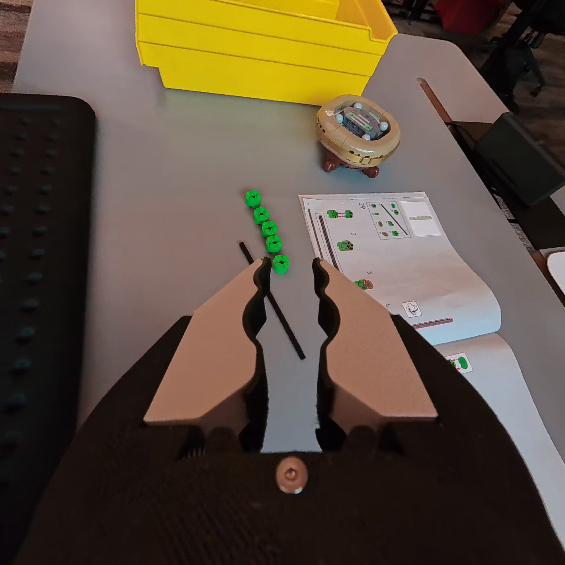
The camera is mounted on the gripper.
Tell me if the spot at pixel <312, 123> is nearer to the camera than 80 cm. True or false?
true

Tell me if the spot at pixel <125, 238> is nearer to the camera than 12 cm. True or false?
false

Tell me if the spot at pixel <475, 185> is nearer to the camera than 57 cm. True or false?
true

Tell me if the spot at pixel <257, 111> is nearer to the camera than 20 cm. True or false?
false

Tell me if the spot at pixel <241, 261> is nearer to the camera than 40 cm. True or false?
true

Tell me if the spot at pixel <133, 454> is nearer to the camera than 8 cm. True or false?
true

